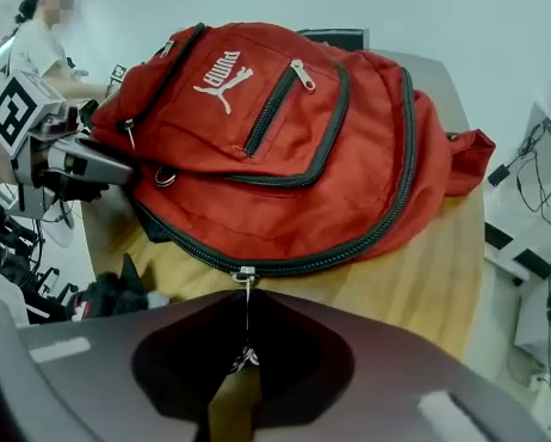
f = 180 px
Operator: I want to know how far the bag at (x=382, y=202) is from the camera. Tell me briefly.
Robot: Approximately 13.0 centimeters.
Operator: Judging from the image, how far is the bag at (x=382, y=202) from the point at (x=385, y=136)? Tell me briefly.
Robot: It's about 8.5 centimeters.
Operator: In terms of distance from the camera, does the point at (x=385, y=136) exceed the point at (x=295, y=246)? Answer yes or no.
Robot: Yes
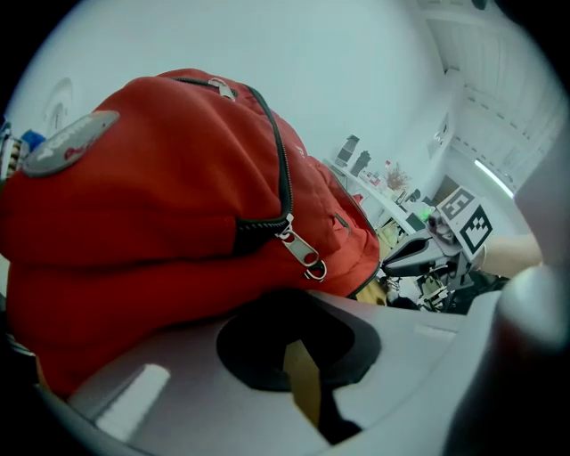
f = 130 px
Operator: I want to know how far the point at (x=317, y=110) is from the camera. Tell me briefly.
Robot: Approximately 69.6 centimeters.
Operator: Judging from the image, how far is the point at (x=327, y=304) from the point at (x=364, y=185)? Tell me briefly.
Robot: It's about 92.0 centimeters.
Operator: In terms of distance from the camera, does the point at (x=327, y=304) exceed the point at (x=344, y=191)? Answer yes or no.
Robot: No
